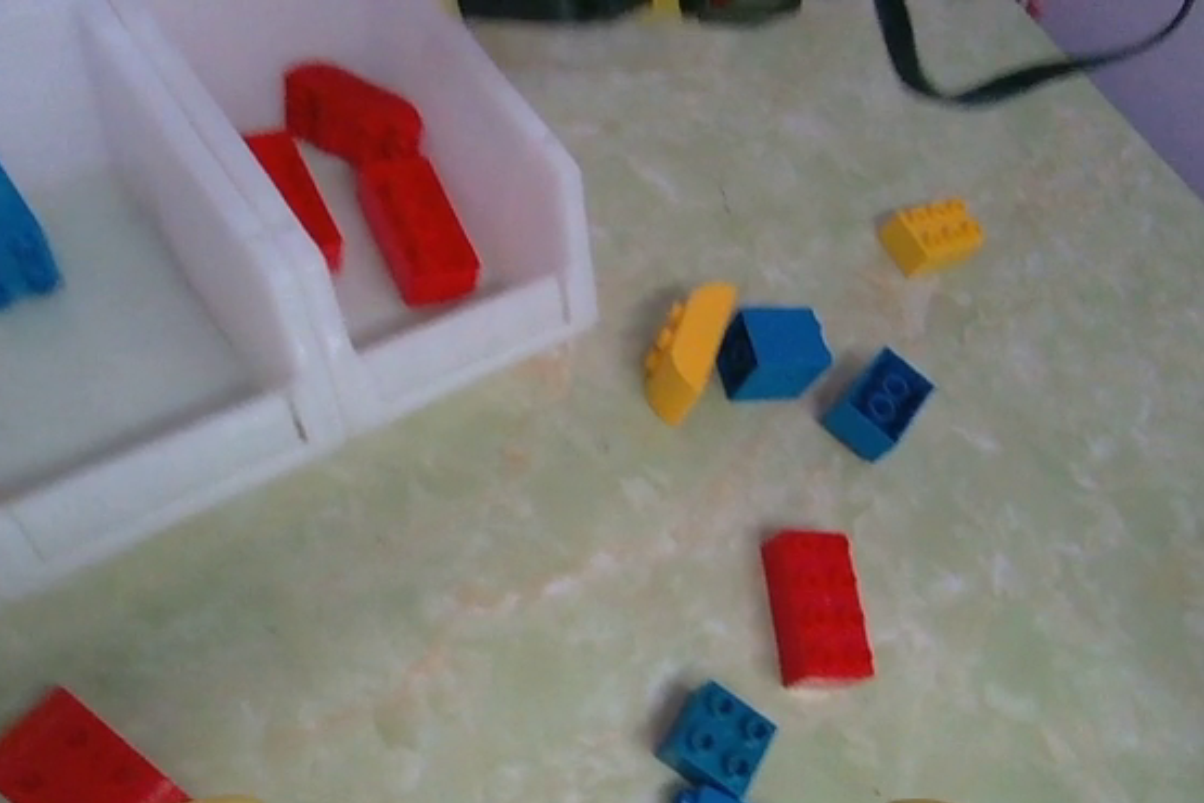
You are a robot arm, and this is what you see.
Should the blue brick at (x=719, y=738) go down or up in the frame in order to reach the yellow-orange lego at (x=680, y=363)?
up

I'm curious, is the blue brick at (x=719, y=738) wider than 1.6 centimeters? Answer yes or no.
yes

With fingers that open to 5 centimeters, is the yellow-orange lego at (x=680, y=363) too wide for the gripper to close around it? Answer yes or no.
no

